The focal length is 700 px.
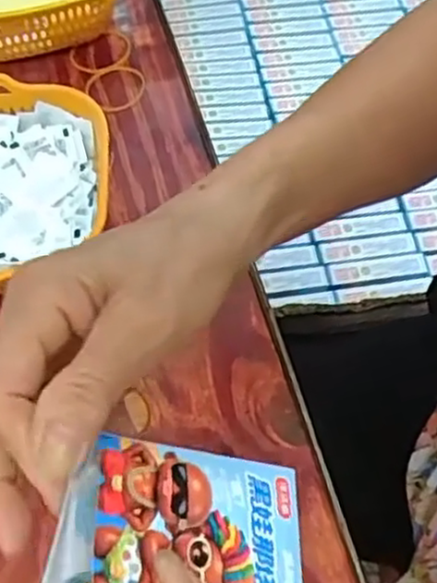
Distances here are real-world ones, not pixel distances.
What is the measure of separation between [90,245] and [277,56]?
588mm

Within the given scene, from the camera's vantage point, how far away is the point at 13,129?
436 mm

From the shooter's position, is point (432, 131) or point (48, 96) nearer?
point (432, 131)

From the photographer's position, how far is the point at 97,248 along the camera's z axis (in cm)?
24.2

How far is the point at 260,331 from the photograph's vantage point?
1.379 feet

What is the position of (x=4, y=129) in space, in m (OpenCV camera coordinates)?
(-0.135, -0.102, 0.437)

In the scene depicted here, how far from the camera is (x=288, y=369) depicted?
0.41m

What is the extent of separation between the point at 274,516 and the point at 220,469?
0.096 feet

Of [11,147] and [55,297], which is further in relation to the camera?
[11,147]

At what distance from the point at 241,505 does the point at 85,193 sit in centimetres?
22.4

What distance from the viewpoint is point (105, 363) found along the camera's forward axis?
0.751 feet

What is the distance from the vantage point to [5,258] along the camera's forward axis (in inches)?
15.45

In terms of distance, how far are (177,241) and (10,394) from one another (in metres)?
0.08

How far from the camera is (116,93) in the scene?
0.51 meters

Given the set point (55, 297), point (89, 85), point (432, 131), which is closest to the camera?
point (55, 297)

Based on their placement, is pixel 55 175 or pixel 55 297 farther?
pixel 55 175

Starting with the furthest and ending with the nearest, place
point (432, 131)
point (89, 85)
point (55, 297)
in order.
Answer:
point (89, 85) → point (432, 131) → point (55, 297)

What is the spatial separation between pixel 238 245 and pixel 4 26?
1.000 feet

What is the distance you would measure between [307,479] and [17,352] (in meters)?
0.20

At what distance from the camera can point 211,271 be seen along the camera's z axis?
0.831ft

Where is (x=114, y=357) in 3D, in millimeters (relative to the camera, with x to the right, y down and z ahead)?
(-34, 21, 230)

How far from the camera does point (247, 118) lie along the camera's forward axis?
2.379 ft

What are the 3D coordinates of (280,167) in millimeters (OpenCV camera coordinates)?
(25, -49, 279)
